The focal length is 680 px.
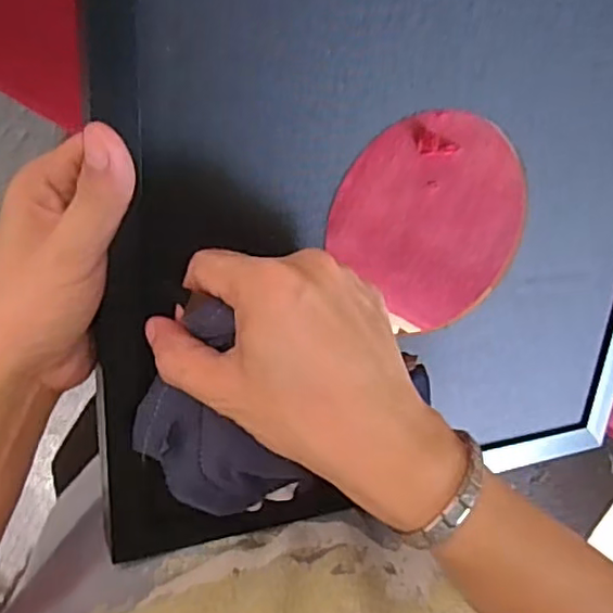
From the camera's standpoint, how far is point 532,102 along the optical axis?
0.361 metres

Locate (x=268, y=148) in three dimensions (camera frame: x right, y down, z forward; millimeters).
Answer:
(-17, -72, 312)

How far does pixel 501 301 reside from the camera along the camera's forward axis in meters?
0.404

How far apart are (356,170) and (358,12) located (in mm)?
267

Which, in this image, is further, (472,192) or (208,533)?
(472,192)

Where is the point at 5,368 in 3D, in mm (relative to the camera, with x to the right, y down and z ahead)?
(-126, 26, 285)

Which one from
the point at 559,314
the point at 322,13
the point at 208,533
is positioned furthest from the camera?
the point at 559,314

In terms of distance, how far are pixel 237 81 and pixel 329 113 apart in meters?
0.048

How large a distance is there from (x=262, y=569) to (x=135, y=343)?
0.133 m

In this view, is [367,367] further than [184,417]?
No

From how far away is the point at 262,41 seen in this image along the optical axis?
0.969ft

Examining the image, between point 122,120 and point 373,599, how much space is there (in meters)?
0.251

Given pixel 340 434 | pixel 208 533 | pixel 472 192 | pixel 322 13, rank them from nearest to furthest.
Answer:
pixel 340 434 < pixel 322 13 < pixel 208 533 < pixel 472 192

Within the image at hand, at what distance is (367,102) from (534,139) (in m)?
0.105

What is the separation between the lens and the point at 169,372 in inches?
11.69

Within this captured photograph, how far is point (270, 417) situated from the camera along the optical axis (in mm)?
271

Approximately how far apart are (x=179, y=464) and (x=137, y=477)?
3.6 centimetres

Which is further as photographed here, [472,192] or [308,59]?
[472,192]

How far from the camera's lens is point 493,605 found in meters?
0.306

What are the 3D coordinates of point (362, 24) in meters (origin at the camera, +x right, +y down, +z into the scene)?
(0.026, -0.129, 0.312)

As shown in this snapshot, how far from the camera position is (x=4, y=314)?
0.279 metres

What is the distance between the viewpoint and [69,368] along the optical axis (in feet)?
1.025

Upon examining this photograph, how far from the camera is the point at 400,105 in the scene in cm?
33.3
